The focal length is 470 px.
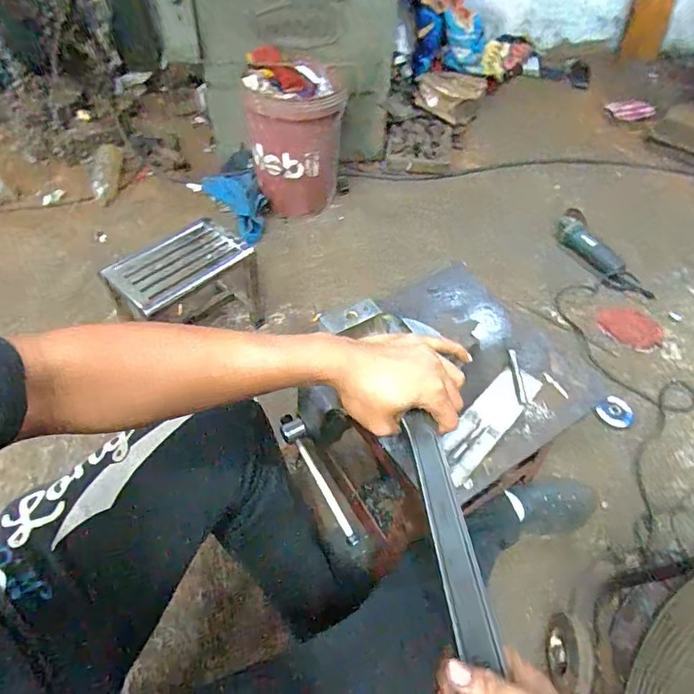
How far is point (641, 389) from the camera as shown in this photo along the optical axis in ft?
3.873

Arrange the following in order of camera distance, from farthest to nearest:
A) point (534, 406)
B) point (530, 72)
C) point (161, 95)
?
point (530, 72)
point (161, 95)
point (534, 406)

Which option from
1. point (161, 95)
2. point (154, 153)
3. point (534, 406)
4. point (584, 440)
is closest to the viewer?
point (534, 406)

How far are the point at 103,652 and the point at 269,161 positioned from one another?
1298 millimetres

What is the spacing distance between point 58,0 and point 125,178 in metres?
0.587

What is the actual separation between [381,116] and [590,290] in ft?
2.918

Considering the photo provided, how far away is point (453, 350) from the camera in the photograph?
47.0cm

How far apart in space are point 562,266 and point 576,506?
31.29 inches

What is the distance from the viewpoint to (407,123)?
185.1 cm

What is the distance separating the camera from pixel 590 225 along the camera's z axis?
4.893 ft

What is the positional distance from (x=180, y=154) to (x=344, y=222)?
0.621 m

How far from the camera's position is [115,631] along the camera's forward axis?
0.452 metres

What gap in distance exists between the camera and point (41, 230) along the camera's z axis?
4.628 ft

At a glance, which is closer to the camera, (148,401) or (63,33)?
(148,401)

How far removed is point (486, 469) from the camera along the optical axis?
65.0 cm

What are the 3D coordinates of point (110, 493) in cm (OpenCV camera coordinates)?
(-24.7, 15.3, 49.2)

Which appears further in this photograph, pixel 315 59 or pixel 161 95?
pixel 161 95

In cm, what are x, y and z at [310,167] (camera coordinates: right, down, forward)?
(-11.4, -55.3, 144.9)

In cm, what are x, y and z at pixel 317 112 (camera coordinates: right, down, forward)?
(-8.5, -67.1, 134.8)

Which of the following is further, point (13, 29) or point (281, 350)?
point (13, 29)

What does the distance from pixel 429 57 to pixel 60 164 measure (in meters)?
1.494

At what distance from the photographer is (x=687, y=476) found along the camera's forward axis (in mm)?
1038

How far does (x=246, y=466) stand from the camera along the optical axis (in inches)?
23.79
